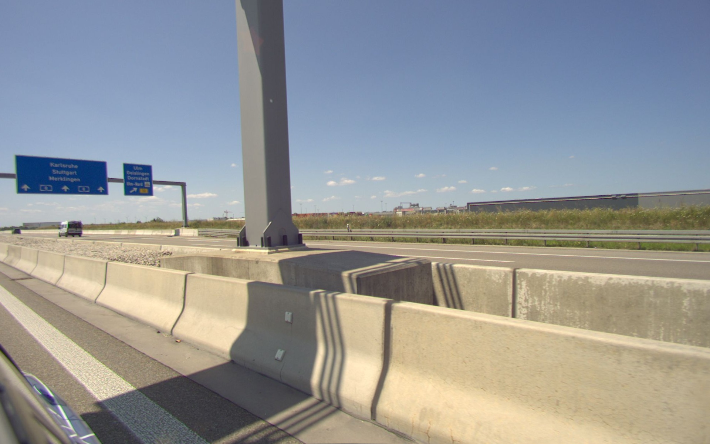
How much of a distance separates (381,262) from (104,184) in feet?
175

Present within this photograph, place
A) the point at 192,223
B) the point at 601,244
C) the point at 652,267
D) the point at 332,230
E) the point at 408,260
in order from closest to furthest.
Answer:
the point at 408,260
the point at 652,267
the point at 601,244
the point at 332,230
the point at 192,223

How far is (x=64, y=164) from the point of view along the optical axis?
4402 centimetres

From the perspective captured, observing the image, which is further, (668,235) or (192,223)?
(192,223)

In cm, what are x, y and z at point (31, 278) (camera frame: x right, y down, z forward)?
(-992, 174, 1152)

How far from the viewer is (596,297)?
13.0 ft

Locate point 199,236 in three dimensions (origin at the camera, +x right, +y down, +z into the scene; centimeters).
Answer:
(-1901, 190, 4674)

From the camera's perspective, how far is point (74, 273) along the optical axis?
29.6 feet

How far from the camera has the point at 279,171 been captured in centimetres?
571

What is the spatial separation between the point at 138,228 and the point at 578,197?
76.4 m

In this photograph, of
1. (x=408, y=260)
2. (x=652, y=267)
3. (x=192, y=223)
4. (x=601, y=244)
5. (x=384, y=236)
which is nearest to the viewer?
(x=408, y=260)

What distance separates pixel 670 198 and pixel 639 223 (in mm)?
39807

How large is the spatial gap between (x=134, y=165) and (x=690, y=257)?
55859 millimetres

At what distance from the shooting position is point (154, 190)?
51.8 m

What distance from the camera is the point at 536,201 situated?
5888 cm

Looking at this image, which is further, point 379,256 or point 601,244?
point 601,244

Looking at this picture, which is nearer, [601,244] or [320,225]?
[601,244]

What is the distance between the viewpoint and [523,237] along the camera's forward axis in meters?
20.1

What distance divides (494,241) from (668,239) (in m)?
7.89

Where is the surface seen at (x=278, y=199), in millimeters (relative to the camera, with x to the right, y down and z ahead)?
(-1101, -318, 5704)

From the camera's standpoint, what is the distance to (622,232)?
17.3 metres

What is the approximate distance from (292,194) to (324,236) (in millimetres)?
24797

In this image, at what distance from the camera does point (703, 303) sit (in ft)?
11.2
